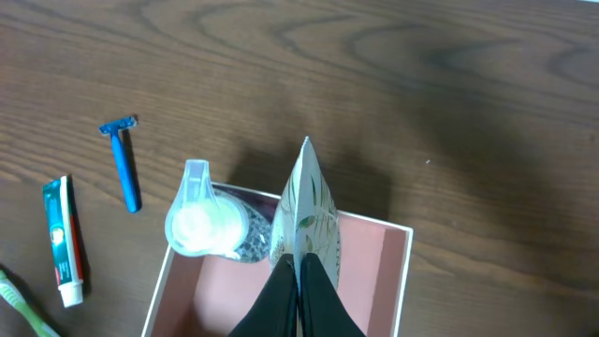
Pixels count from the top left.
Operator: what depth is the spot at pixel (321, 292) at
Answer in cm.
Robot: 6.7 centimetres
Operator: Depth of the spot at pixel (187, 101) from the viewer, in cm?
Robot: 37.3 centimetres
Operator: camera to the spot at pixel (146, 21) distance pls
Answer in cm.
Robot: 39.9 centimetres
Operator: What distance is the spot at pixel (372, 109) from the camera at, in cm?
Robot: 35.7 centimetres
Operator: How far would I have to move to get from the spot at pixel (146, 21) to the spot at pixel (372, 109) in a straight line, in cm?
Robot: 31.6 centimetres
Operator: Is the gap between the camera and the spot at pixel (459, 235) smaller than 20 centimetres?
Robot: no
